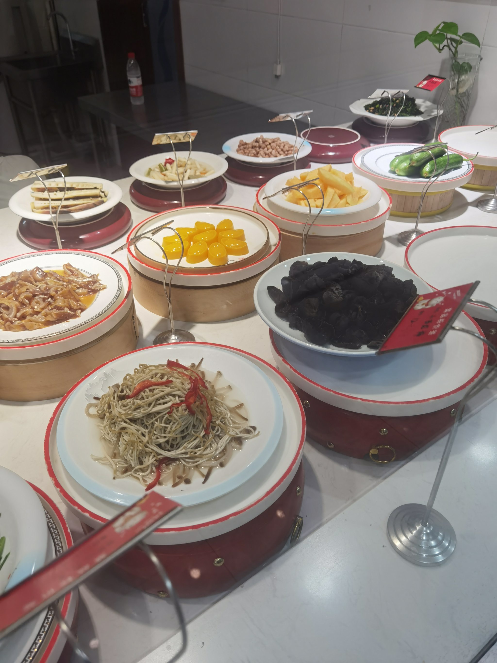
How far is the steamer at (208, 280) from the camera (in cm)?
111.1
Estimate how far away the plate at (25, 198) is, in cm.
116.5
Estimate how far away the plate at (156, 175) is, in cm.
149.9
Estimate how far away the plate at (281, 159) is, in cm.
163.7
